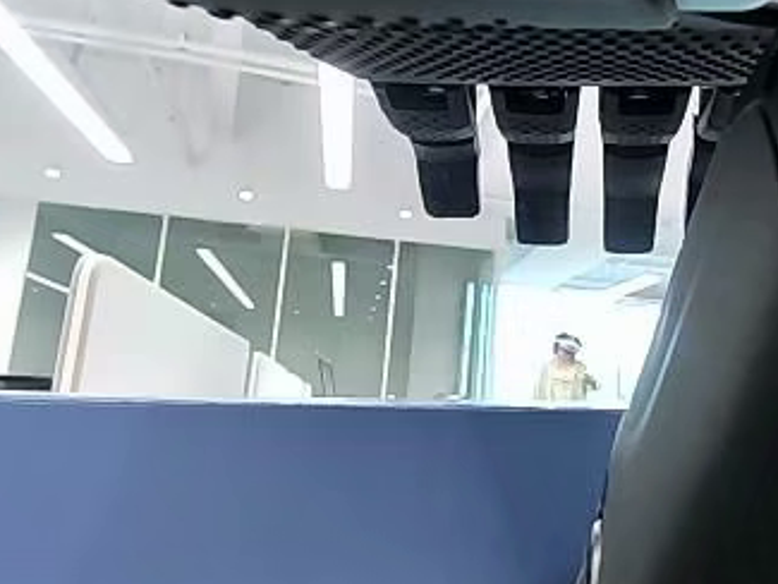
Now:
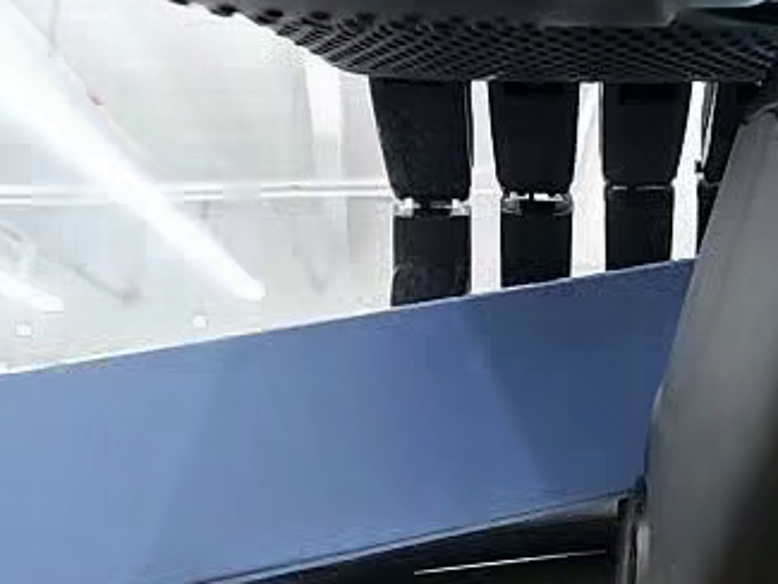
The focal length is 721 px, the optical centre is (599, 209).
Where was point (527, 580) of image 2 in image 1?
hidden
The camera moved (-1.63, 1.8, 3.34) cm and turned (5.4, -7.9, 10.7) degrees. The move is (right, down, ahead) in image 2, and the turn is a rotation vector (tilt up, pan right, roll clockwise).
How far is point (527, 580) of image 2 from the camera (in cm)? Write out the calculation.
Match in image 1: hidden, so can't triangulate
Depth ≈ 17.0 cm
